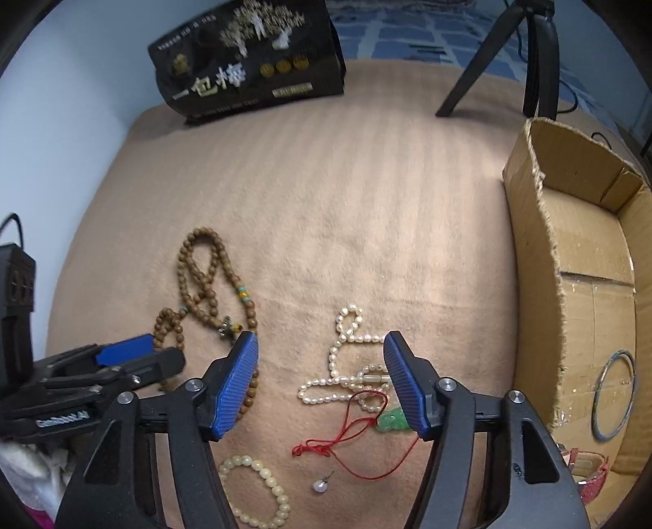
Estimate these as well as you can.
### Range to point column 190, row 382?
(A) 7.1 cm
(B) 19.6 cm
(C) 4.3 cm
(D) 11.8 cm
A

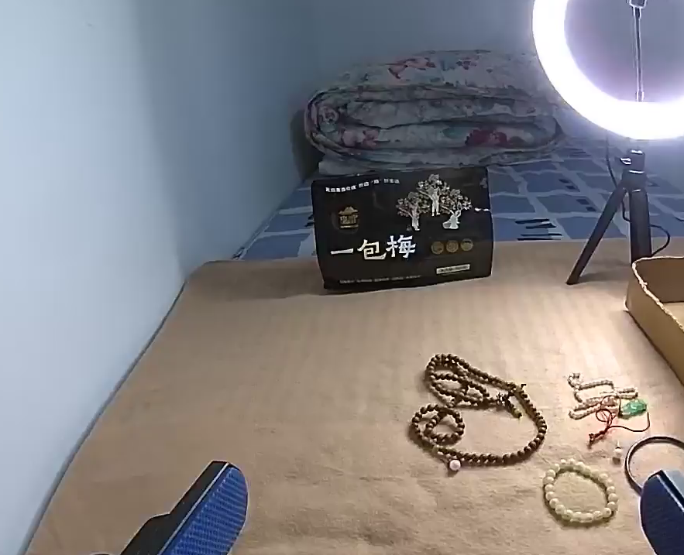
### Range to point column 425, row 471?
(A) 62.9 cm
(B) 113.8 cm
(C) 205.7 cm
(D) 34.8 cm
D

